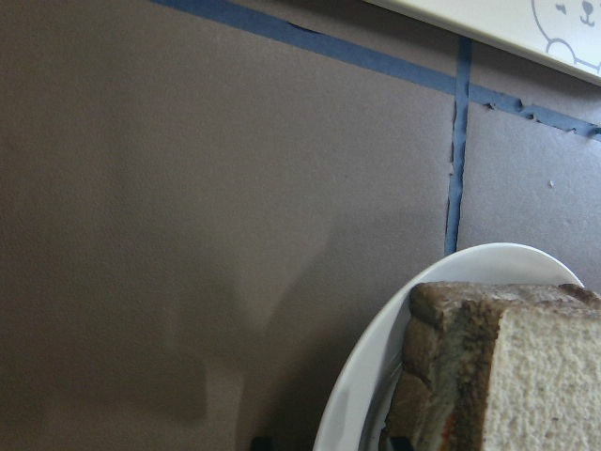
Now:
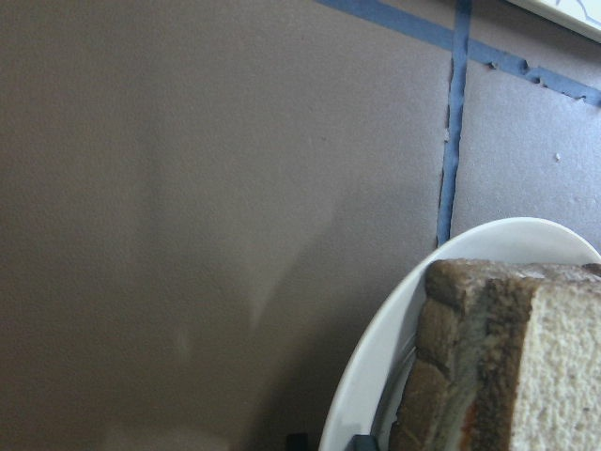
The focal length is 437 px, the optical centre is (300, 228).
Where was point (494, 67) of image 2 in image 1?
[492, 107]
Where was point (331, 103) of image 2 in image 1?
[352, 145]
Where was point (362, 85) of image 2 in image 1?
[378, 129]
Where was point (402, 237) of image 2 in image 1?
[414, 259]
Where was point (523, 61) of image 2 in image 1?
[518, 100]
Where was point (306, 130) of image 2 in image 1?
[331, 169]
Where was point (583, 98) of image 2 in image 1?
[573, 130]
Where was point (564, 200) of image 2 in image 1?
[558, 222]
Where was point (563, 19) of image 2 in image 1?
[553, 62]
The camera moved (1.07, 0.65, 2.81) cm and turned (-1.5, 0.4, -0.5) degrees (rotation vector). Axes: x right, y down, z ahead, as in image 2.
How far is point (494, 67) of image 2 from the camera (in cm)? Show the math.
Same point in image 1: (492, 107)
Lens distortion: small
Corrected for the turn = (492, 107) rotated by (1.5, -0.4, 0.5) degrees = (491, 97)
Disparity in y = 97 - 67 = 30 px
Pixels from centre = 97 - 228 = -131 px
Depth = (focal length * move down - pixels from centre * move ahead) / disparity = (437 * 0.65 - (-131) * 2.81) / 30 = (284.05 - (-368.11)) / 30 = 652.16 / 30 = 21.7 cm
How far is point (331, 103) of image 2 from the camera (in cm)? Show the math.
Same point in image 1: (352, 145)
Lens distortion: small
Corrected for the turn = (352, 145) rotated by (1.5, -0.4, 0.5) degrees = (350, 134)
Disparity in y = 134 - 103 = 31 px
Pixels from centre = 134 - 228 = -94 px
Depth = (focal length * move down - pixels from centre * move ahead) / disparity = (437 * 0.65 - (-94) * 2.81) / 31 = (284.05 - (-264.14)) / 31 = 548.19 / 31 = 17.7 cm
